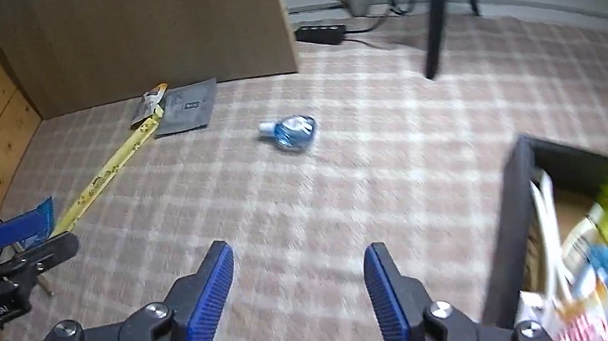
### Nearer to camera: the tripod seen at [435, 26], or the black box seen at [520, 192]?
It looks like the black box is nearer.

### open gripper how much for the small blue bottle seen at [291, 132] (millimetres)?
I'd say 32 mm.

